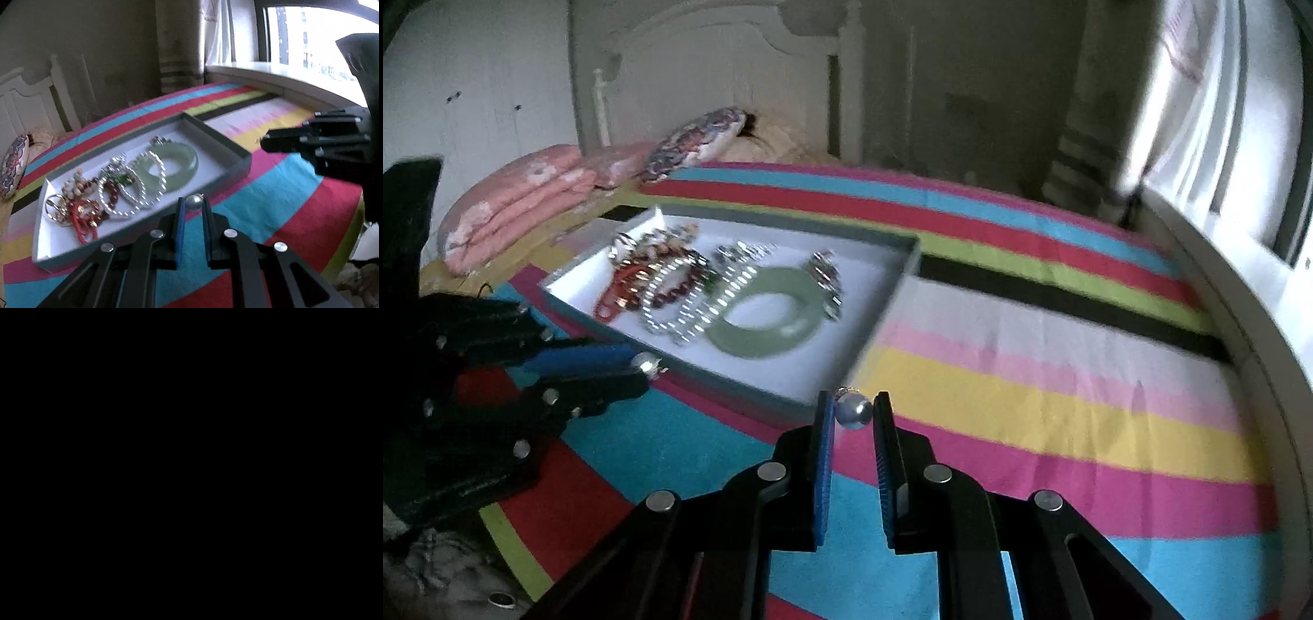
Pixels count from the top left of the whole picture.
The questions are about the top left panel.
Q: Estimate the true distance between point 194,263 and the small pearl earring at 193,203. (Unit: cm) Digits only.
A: 5.8
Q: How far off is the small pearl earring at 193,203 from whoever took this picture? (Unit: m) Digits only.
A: 0.123
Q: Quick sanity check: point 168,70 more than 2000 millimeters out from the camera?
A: no
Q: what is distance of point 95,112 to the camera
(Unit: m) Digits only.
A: 0.957
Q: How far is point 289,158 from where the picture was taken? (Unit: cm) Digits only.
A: 20.8
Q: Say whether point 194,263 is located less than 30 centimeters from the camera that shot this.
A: yes
